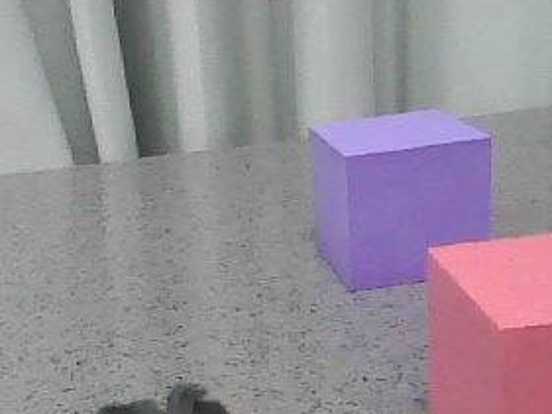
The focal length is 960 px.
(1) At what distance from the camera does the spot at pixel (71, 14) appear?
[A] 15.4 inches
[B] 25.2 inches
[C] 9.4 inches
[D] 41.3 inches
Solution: [B]
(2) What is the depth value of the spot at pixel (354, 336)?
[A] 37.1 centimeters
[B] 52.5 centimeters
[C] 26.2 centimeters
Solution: [A]
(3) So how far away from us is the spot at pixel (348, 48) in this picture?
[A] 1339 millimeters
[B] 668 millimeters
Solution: [B]
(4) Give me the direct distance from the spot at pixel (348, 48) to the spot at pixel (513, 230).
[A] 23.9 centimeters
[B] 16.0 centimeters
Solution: [A]
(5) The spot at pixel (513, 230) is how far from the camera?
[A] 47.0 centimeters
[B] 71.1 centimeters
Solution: [A]
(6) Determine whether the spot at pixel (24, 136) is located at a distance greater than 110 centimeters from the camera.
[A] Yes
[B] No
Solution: [B]
